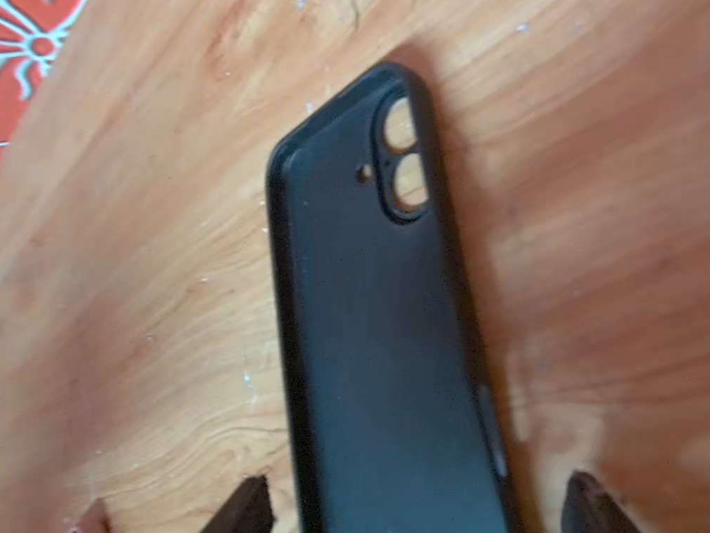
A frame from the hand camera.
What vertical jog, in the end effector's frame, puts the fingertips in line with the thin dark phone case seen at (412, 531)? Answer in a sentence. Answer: Go 4.0 centimetres down.
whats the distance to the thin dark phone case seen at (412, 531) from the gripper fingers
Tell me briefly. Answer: roughly 4.4 centimetres
